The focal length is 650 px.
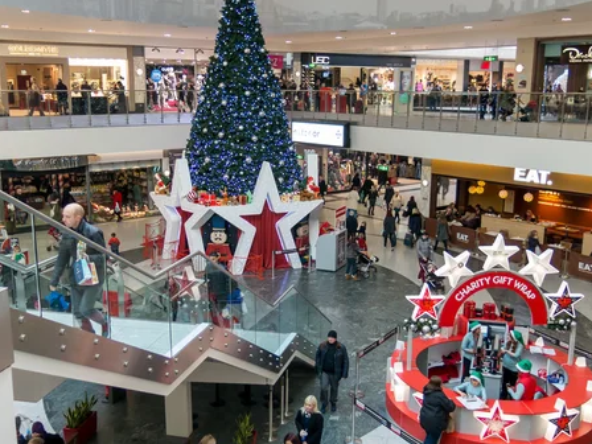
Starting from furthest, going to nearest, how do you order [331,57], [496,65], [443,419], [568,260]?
[496,65] > [331,57] > [568,260] > [443,419]

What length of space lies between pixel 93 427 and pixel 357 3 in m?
16.2

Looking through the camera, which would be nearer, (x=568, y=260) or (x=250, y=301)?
(x=250, y=301)

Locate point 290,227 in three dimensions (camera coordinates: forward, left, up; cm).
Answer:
(1833, 17, -17)

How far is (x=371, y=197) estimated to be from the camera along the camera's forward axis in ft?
85.9

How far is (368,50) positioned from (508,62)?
14.0 m

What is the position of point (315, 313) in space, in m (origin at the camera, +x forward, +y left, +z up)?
(11.68, -0.34, -1.66)

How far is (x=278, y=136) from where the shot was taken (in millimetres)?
18266

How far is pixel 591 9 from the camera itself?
1647cm

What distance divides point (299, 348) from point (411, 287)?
6.22 meters

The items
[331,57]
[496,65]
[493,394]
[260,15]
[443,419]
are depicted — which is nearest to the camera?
[443,419]

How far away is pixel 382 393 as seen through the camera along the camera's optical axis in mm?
10911

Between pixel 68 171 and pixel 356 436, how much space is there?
702 inches

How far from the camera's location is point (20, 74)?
77.5ft

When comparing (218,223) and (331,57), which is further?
(331,57)

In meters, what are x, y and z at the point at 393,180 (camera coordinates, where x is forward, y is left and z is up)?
(33.81, -5.04, 2.16)

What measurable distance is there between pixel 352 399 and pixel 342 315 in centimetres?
436

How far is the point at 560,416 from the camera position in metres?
8.77

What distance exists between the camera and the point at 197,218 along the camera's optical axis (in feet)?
58.2

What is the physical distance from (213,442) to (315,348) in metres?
4.30

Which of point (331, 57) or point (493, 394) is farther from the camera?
point (331, 57)

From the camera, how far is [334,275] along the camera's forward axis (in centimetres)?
1784

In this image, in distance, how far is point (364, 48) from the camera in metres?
29.3
